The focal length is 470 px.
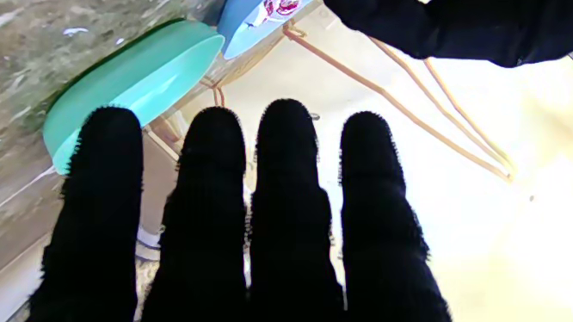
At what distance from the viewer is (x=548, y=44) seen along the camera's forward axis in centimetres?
19.2

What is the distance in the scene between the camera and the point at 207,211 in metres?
0.098

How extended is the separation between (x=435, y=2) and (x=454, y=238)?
65.2 centimetres

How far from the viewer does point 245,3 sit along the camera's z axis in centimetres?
29.8

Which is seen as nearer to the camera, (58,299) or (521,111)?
(58,299)

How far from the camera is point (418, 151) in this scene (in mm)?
810

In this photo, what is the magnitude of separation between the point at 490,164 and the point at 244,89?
0.455m

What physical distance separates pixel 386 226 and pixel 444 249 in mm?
728

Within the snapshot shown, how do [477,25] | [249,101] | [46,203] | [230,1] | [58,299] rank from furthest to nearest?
[249,101], [46,203], [230,1], [477,25], [58,299]

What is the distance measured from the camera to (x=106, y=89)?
0.246m

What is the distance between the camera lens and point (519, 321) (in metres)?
0.787

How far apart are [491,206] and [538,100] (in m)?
0.250

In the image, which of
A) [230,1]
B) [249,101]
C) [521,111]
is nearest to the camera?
[230,1]

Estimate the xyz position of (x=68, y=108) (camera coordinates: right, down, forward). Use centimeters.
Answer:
(-11.7, -2.8, 24.6)

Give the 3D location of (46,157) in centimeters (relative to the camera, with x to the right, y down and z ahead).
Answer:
(-17.6, -0.3, 33.8)

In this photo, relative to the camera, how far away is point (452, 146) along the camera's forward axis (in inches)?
32.67

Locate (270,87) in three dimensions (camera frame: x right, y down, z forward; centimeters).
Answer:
(-2.6, -11.9, 74.5)

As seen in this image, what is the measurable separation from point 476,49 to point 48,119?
21.9 centimetres

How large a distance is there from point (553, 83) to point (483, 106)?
0.606ft

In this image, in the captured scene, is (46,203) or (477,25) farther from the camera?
(46,203)

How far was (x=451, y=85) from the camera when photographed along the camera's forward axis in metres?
0.857

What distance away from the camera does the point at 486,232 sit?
31.92 inches

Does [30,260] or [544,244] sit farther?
[544,244]
